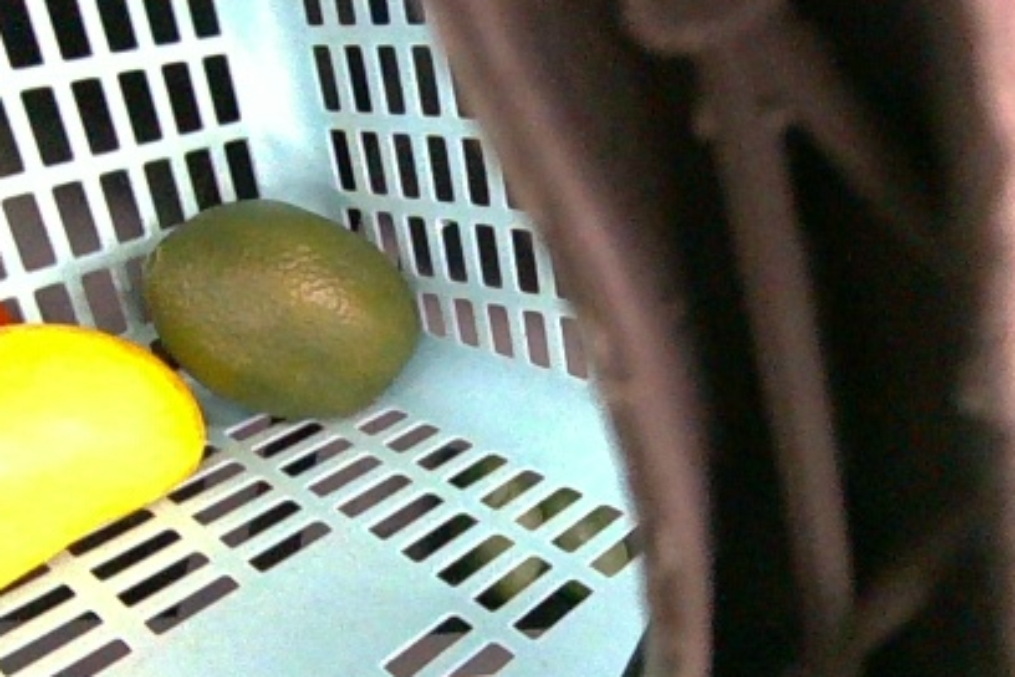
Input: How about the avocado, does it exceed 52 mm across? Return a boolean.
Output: True
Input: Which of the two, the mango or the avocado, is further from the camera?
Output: It's the avocado.
